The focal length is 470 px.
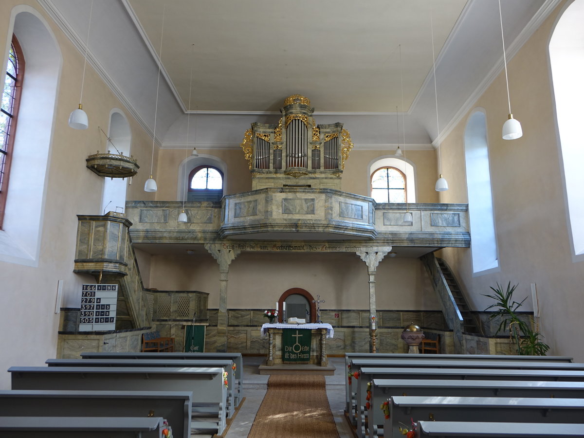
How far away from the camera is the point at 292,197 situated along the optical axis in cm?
1291

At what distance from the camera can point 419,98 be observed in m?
16.0

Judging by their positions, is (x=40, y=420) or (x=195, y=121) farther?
(x=195, y=121)

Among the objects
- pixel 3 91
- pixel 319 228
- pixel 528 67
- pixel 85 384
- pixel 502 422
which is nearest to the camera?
pixel 502 422

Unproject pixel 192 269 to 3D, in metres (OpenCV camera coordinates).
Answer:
(-3.63, 1.84, 17.11)

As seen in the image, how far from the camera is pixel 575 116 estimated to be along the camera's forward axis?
970 centimetres

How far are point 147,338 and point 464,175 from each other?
34.7 ft

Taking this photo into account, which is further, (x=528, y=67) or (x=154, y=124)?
(x=154, y=124)

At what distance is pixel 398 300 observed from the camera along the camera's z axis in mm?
17047

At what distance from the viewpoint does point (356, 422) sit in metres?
6.85

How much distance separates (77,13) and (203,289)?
9.74 metres

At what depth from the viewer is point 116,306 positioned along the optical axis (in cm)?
1145

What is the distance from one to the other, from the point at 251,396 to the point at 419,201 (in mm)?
10965

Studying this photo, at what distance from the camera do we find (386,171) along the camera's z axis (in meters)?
18.3

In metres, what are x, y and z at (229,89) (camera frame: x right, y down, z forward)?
(-2.08, -4.33, 15.70)

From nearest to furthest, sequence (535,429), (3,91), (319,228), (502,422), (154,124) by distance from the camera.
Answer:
(535,429), (502,422), (3,91), (319,228), (154,124)

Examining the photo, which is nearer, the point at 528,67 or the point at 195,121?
the point at 528,67

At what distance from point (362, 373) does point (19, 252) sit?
284 inches

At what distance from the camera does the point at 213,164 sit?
59.5 feet

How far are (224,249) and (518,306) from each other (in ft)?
26.2

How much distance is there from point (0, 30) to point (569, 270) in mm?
11654

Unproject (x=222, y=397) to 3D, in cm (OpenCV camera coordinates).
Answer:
(-88, 227, 596)

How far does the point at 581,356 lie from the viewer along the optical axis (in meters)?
8.74
